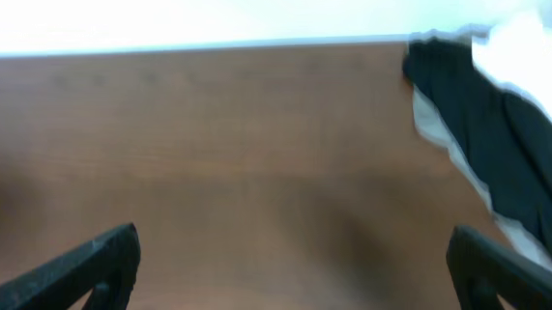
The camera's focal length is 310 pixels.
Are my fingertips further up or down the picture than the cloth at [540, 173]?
The fingertips are further down in the picture.
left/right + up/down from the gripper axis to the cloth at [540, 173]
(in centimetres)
To line the gripper up with the cloth at [540, 173] in its own frame, it should move 29.7 cm right and 12.5 cm down.
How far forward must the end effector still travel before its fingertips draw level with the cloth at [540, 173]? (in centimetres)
The forward distance from the fingertips along the gripper's pointing direction to the cloth at [540, 173] is 25.0 cm.
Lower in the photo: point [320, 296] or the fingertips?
In the photo, point [320, 296] appears lower than the fingertips.
